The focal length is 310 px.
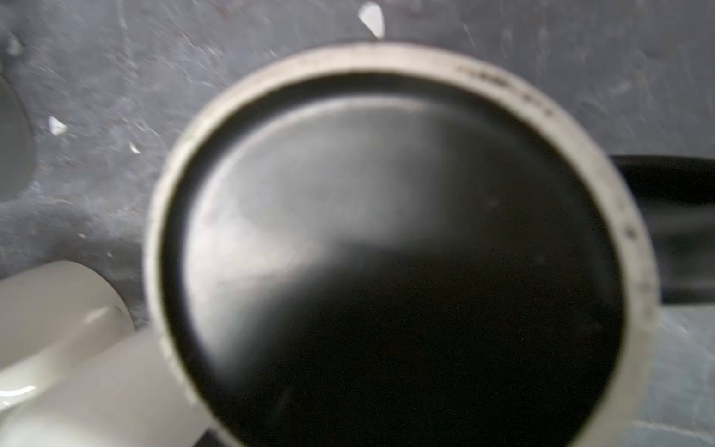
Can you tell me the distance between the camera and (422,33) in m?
0.12

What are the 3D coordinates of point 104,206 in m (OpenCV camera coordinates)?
(-0.144, -0.010, 0.180)

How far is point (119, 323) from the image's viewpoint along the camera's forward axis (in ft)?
0.56

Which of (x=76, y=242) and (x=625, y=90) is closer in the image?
(x=625, y=90)

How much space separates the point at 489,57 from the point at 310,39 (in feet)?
0.24

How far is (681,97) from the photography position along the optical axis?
10.8 cm

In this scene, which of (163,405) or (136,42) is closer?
(163,405)

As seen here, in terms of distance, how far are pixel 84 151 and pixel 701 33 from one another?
0.28 metres

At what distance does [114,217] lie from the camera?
0.594ft

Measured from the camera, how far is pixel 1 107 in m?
0.17

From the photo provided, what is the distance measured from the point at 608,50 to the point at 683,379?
0.444 ft

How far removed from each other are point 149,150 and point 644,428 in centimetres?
27.1

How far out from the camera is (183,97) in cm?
15.0

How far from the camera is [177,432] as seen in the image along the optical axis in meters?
0.11

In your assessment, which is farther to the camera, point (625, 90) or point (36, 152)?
point (36, 152)

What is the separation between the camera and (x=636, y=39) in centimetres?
10.6

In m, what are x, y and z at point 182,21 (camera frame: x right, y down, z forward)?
(-0.080, -0.086, 0.140)
